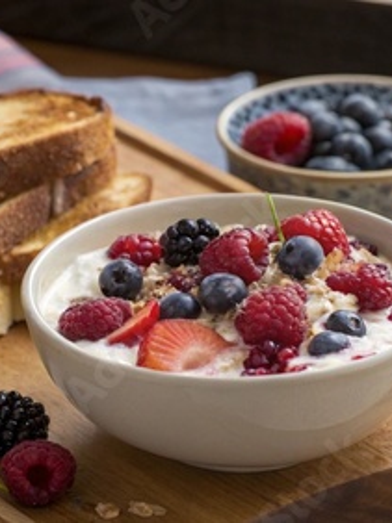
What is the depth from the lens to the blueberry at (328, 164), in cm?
96.8
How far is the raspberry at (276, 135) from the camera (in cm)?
98.0
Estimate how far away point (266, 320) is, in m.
0.754
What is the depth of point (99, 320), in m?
0.770
